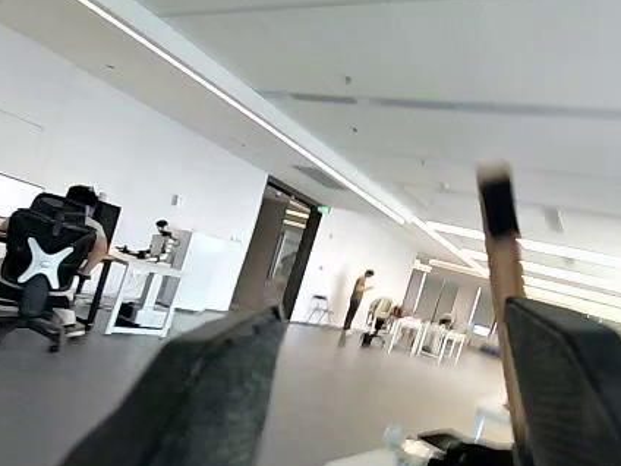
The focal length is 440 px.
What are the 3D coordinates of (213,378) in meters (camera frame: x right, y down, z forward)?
(-0.015, 0.022, 0.068)

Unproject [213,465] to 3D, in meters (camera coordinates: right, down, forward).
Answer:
(-0.015, 0.036, 0.067)

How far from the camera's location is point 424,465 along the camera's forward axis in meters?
0.83

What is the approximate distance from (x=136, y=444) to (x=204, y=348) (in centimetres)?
1.6

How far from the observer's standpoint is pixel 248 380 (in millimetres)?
79

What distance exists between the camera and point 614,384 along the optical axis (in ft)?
0.18

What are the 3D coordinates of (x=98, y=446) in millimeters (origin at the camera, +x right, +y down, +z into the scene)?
(-27, 28, 59)

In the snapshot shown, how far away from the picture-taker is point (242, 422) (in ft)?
0.25

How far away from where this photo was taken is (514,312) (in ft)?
0.28

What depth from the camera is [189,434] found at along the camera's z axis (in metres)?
0.06

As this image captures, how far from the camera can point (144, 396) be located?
63 mm

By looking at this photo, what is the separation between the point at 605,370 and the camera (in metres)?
0.06

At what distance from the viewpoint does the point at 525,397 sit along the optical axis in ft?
0.26
